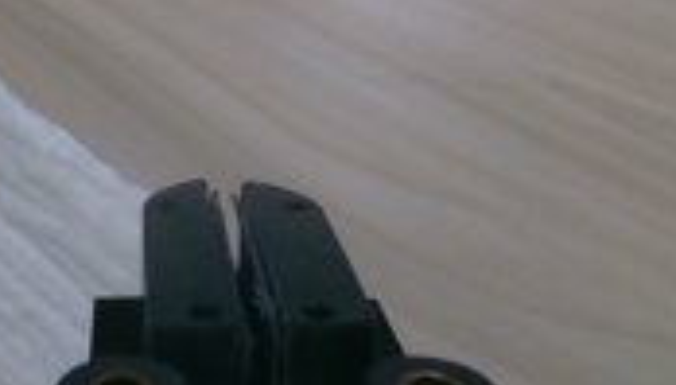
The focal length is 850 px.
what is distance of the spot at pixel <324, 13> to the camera 27.0 cm
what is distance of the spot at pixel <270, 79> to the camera 25.2 cm
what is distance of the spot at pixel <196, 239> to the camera 9.0 cm
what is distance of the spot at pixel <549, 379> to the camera 19.4 cm
